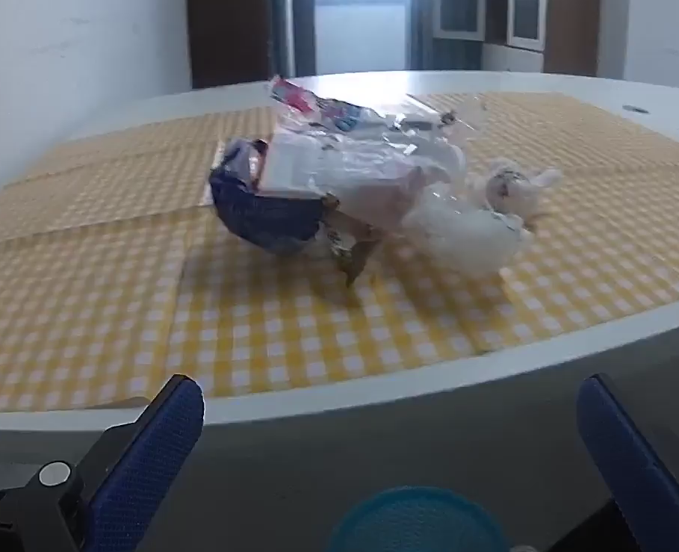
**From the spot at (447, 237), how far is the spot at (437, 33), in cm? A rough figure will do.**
Approximately 345 centimetres.

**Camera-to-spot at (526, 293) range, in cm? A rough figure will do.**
31 centimetres, roughly.

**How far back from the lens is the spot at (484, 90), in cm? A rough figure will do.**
The camera is 99 centimetres from the spot at (484, 90).

